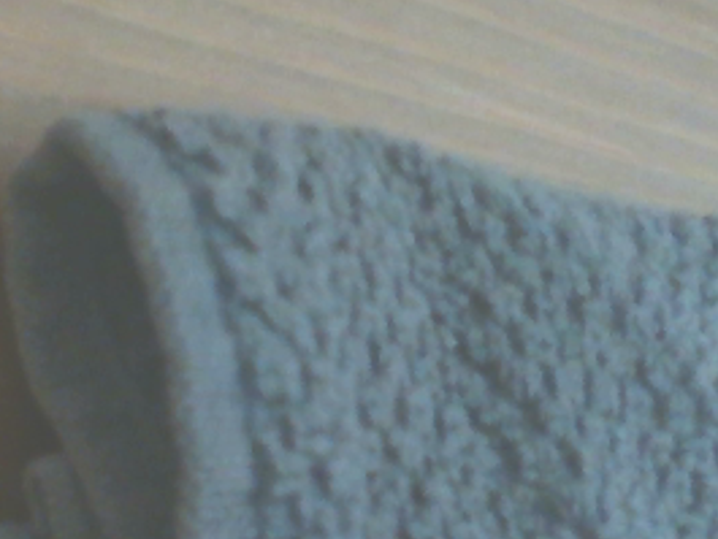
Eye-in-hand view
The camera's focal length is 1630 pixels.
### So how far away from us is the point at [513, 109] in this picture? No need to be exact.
0.19 m

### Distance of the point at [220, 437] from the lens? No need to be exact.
0.12 m

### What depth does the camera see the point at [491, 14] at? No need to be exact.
0.19 m

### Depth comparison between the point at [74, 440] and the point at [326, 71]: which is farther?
the point at [326, 71]

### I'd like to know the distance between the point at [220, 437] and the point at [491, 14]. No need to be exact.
0.08 m

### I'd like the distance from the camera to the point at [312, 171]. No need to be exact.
0.14 m

